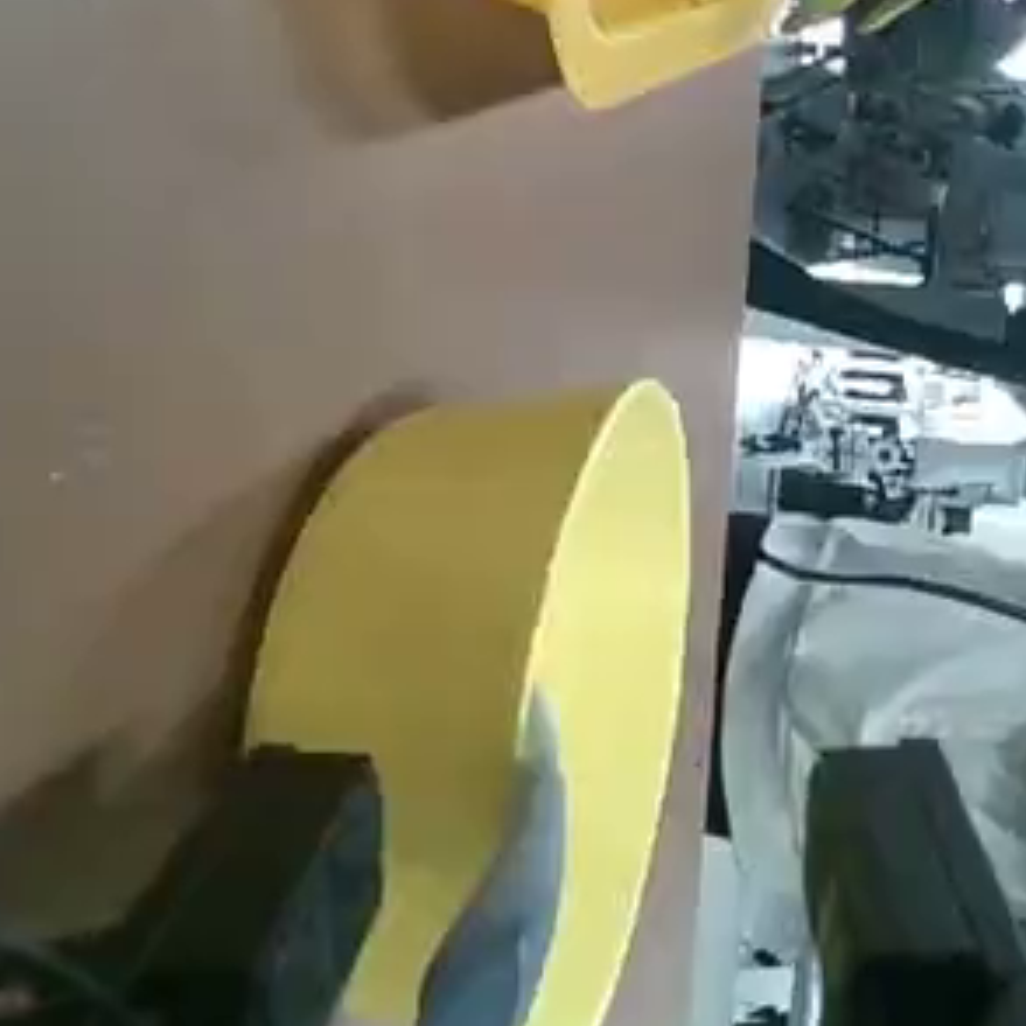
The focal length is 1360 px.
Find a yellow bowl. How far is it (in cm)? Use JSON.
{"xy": [495, 555], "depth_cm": 18.9}
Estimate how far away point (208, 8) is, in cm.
17.3
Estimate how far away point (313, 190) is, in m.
0.21
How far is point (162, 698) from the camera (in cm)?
18.0
